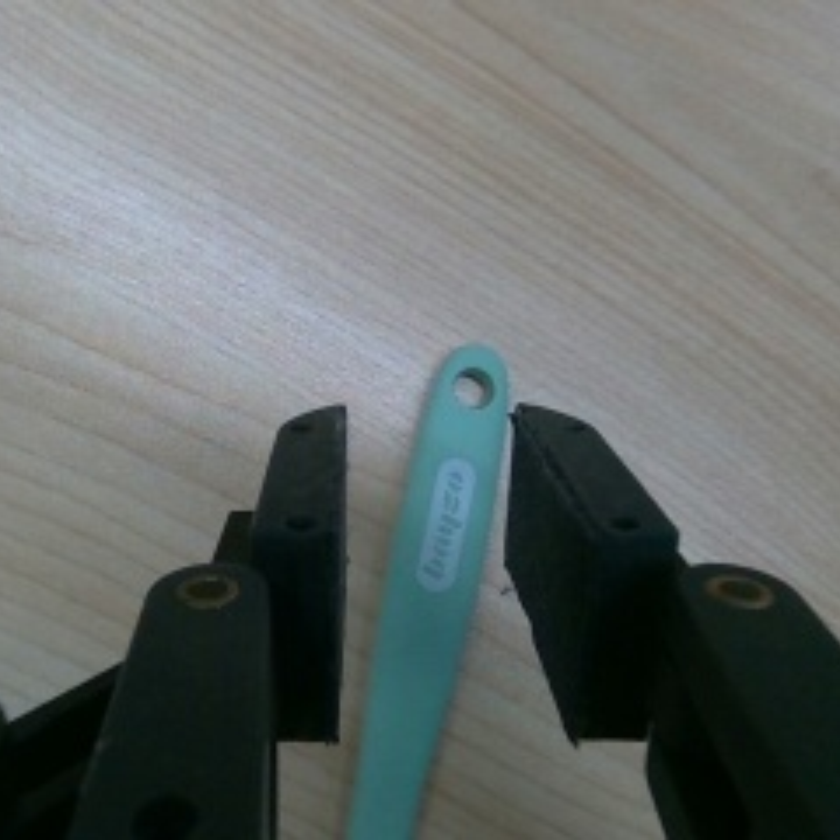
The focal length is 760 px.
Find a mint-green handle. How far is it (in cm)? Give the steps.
Pixel: (442, 533)
Edge pixels: (389, 587), (475, 603)
Size in the image = sqrt((475 - 389)^2 + (603 - 587)^2) = 87 px
Real size: about 1.7 cm
Distance = focal length * real size / size in the image = 760 * 1.7 / 87 = 14.9 cm
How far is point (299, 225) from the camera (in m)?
0.152
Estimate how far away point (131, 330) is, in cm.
14.9
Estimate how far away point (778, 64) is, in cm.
15.9
